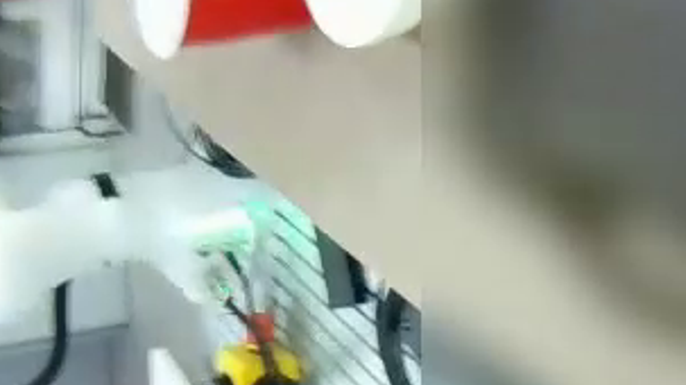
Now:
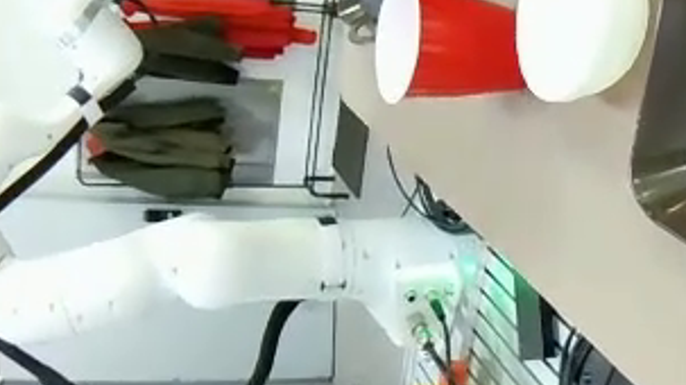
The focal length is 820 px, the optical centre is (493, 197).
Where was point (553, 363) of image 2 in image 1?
[366, 310]
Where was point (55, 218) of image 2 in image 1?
out of view
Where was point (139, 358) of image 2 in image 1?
out of view
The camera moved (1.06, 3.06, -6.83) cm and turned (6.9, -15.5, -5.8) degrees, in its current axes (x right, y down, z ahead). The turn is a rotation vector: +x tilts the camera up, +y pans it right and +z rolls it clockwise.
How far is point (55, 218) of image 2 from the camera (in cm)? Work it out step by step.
Same point in image 1: out of view, so can't triangulate
Estimated depth ≈ 374.5 cm
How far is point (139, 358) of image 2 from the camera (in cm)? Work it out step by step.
Same point in image 1: out of view, so can't triangulate
Estimated depth ≈ 407.2 cm
